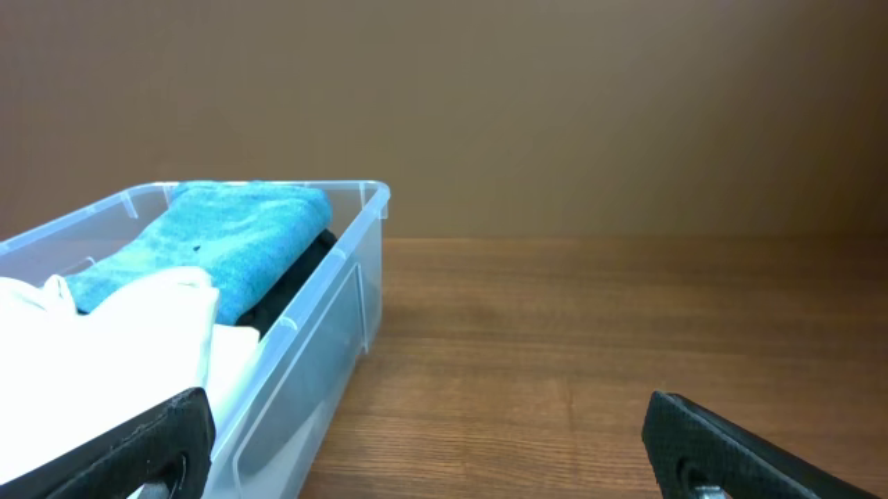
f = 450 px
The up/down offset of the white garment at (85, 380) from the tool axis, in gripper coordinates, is 2.8 inches down.
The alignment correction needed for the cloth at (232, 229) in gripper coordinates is 7.1 inches left and 2.9 inches down.
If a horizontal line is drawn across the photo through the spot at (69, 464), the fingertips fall above it.
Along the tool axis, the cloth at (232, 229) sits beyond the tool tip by 11.2 inches.
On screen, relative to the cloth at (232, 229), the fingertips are lower.
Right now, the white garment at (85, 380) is 8.0 inches from the gripper tips.
